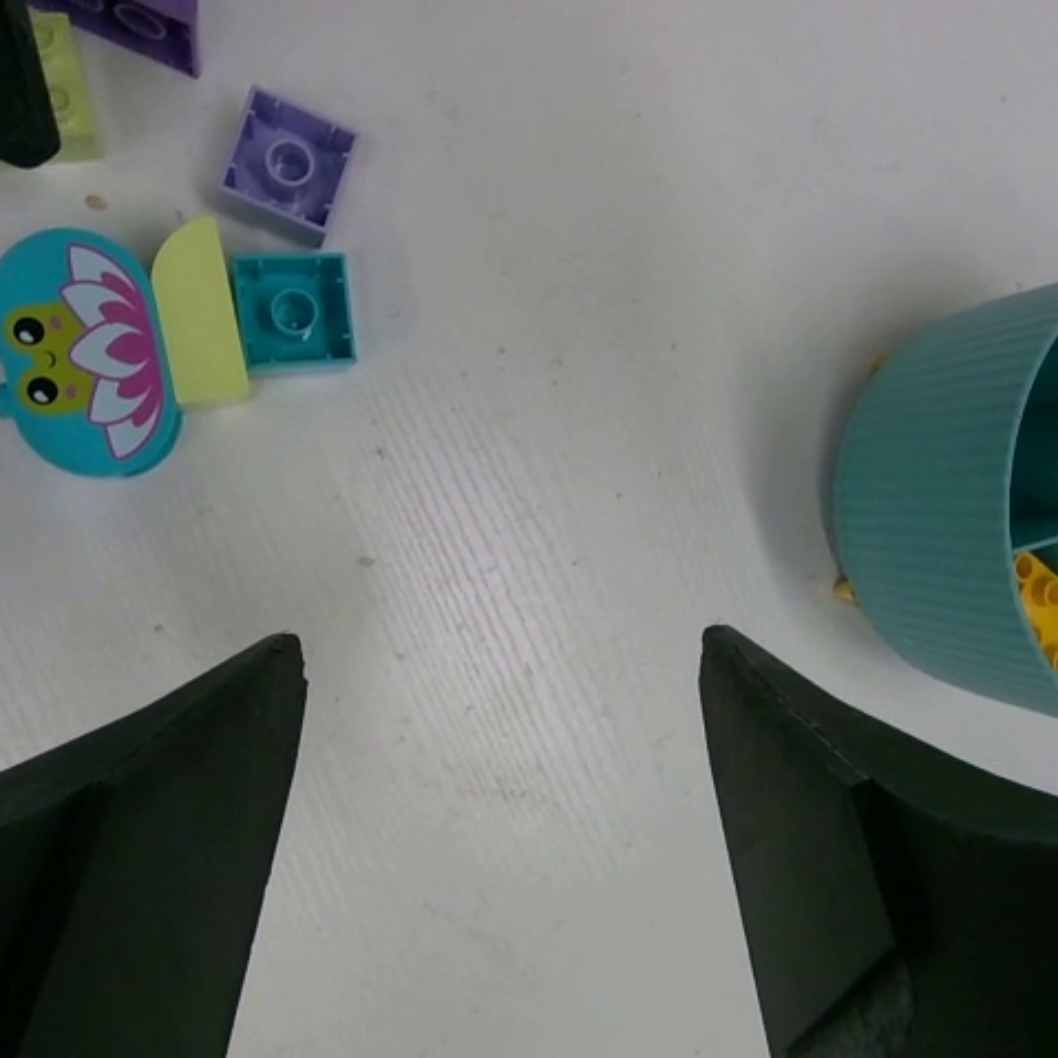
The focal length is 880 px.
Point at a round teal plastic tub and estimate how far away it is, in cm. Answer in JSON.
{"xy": [970, 531], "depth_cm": 25.2}
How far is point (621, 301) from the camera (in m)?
0.30
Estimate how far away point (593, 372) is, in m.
0.30
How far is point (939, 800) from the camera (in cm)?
7.5
